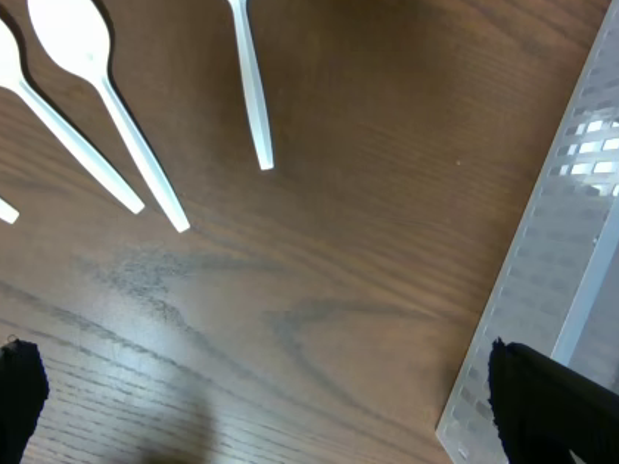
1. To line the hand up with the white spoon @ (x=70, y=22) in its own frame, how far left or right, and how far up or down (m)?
Shift 0.111m left and 0.043m up.
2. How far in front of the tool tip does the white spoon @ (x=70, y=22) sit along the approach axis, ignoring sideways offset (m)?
Around 0.222m forward.
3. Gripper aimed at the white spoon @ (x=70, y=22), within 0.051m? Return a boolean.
False
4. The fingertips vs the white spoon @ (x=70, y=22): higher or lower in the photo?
In the photo, the fingertips appear lower than the white spoon @ (x=70, y=22).
